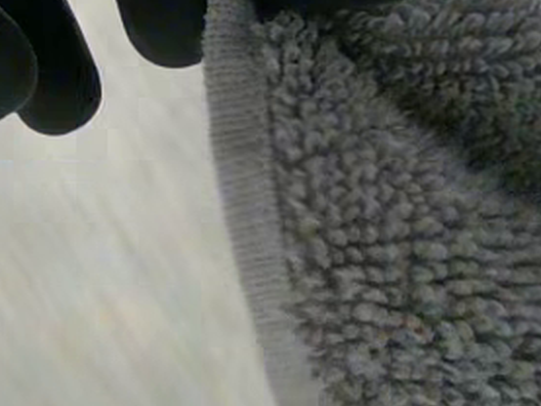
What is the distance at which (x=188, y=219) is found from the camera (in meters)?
0.547

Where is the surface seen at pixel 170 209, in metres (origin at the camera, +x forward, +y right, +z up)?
(0.550, -0.072, -0.004)

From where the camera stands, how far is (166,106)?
575 mm

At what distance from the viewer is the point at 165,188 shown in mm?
554

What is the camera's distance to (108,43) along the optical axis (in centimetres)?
59.6

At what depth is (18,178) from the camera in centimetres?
55.3

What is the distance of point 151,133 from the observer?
0.568 m

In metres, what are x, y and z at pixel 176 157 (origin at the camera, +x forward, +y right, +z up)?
(0.563, -0.070, 0.034)

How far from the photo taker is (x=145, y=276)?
53.3 centimetres

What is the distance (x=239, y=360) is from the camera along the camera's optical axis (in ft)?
1.704

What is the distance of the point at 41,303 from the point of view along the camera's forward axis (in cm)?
52.3
